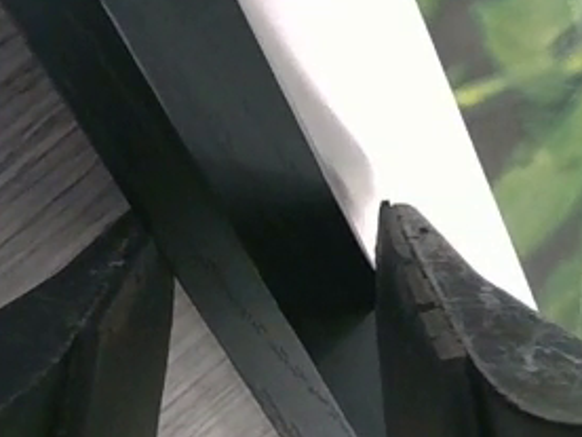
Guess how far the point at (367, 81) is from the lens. 14.4 centimetres
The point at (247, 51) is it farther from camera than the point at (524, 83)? no
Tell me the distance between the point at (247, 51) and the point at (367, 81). 2.7 centimetres
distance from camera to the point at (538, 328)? 9.3 centimetres
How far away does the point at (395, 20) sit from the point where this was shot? 14.0 centimetres
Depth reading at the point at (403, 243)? 11.9 centimetres
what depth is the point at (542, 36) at 14.7 centimetres
